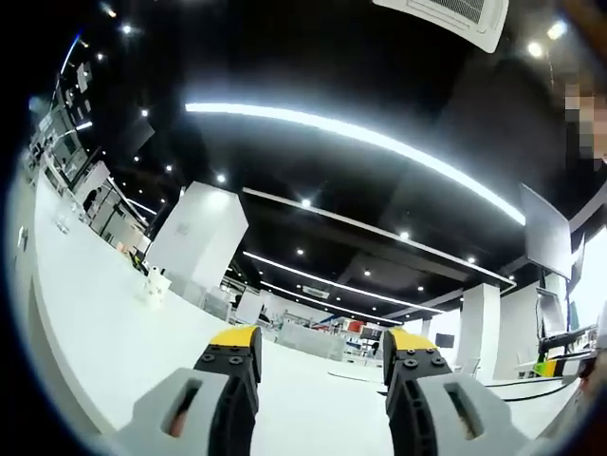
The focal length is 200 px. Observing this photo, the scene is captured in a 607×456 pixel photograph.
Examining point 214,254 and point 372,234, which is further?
point 372,234

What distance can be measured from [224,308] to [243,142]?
2.232m

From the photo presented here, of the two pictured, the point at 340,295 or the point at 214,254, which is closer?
the point at 214,254

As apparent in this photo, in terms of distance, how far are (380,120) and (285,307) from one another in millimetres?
4505

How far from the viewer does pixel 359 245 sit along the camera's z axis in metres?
3.727

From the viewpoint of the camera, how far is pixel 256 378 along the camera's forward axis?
7.8cm

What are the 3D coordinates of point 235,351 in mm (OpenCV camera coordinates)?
(-39, 55, 75)

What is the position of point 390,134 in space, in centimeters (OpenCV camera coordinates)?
(75.6, -105.4, 185.4)

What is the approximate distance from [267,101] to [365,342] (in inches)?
203.75

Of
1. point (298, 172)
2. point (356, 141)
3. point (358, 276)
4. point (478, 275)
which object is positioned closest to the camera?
point (356, 141)

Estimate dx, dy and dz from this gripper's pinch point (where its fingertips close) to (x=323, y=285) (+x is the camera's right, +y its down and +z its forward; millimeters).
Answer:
(120, 1302, 4974)

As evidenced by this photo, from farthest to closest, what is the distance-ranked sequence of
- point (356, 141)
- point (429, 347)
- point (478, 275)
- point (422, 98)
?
1. point (478, 275)
2. point (356, 141)
3. point (422, 98)
4. point (429, 347)

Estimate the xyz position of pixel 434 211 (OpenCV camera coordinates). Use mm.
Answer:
(1678, -320, 2555)

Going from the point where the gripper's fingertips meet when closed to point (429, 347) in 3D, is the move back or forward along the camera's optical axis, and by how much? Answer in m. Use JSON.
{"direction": "back", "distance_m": 0.053}

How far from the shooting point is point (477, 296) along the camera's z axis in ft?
10.284

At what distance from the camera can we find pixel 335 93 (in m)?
1.653

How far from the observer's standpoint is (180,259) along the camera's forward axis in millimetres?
2341

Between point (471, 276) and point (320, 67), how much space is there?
4708 mm

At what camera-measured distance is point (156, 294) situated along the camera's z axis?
351 mm

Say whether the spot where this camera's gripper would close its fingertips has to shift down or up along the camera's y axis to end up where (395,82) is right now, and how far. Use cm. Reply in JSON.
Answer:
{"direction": "up", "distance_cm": 145.3}

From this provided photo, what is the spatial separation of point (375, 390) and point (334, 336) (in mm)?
865

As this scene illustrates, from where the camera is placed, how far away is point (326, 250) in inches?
164.23

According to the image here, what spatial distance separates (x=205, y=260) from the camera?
2566 mm

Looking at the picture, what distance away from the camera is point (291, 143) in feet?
7.736

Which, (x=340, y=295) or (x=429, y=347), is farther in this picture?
(x=340, y=295)

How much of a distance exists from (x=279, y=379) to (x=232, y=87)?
2635mm

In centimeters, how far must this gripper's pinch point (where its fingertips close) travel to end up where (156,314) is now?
40.3
